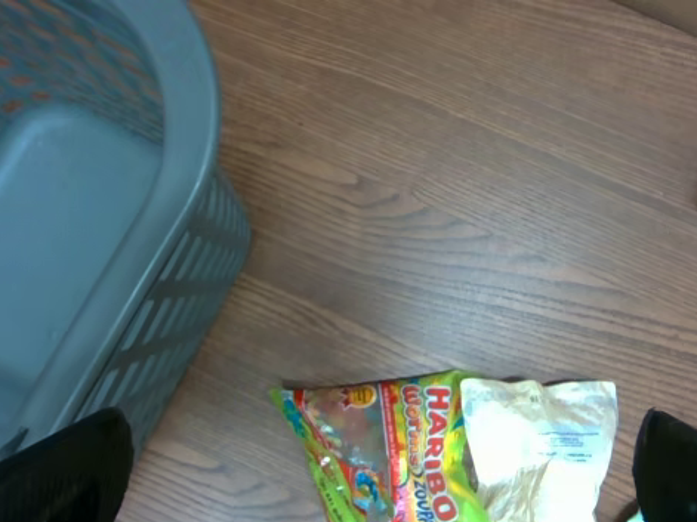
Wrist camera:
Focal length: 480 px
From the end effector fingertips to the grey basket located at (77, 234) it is forty-four centimetres.
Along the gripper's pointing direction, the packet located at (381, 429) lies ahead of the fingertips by twenty-two centimetres.
